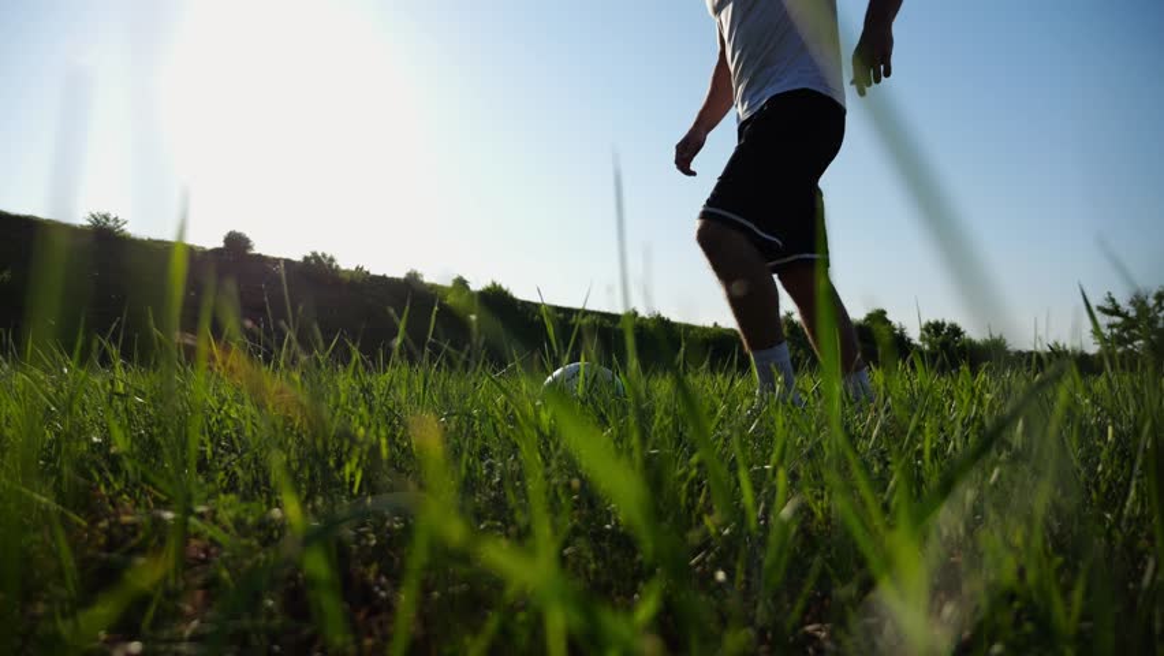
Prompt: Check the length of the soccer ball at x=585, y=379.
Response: 0.19 meters

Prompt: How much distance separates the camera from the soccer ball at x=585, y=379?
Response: 2.17 meters

